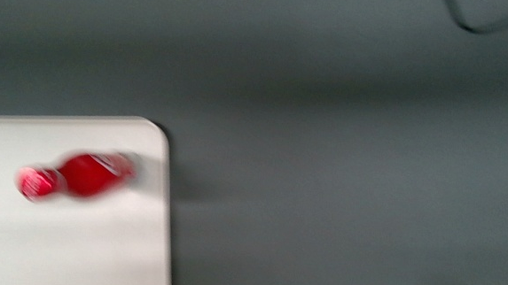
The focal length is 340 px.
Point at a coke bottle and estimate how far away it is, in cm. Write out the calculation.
Location: (85, 175)
Endpoints: (75, 155), (77, 197)
Size in the image = sqrt((77 - 75)**2 + (197 - 155)**2) = 42 px
True size ~ 4.4 cm
Depth = focal length * true size / size in the image = 340 * 4.4 / 42 = 35.6 cm
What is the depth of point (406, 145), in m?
0.460
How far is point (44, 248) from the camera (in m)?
0.480
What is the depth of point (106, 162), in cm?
38.4
